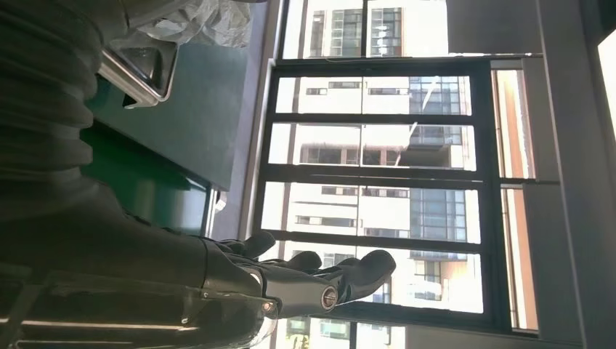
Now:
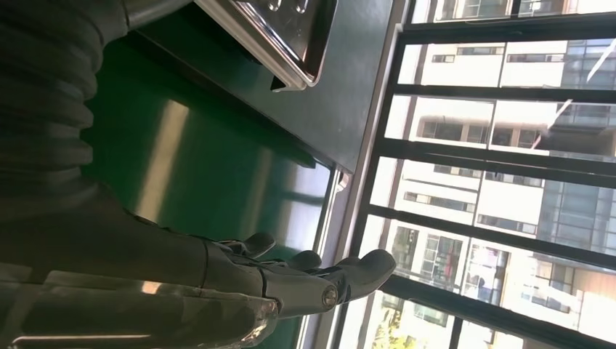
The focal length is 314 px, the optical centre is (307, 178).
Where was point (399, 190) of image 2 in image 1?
[289, 213]
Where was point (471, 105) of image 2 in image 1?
[343, 130]
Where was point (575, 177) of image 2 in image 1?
[429, 185]
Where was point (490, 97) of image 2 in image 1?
[356, 122]
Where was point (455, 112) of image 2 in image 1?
[330, 137]
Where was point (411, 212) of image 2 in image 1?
[303, 231]
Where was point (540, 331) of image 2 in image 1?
[425, 318]
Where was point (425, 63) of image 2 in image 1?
[300, 95]
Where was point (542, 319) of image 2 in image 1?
[424, 307]
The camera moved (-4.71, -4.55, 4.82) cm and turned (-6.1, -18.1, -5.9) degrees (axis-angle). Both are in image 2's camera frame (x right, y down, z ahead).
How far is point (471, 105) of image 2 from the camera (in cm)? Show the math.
Match in image 1: (343, 130)
Lens distortion: small
Corrected for the turn = (343, 130) rotated by (6.1, 18.1, 5.9) degrees = (461, 98)
Disparity in x = 461 − 471 = -10 px
Pixels from centre = 461 − 307 = 154 px
Depth = (focal length × move right − pixels from centre × move ahead) ÷ disparity = (314 × (-4.71) − 154 × 4.82) ÷ (-10) = (-1478.94 − 742.28) ÷ (-10) = -2221.22 ÷ (-10) = 222.1 cm
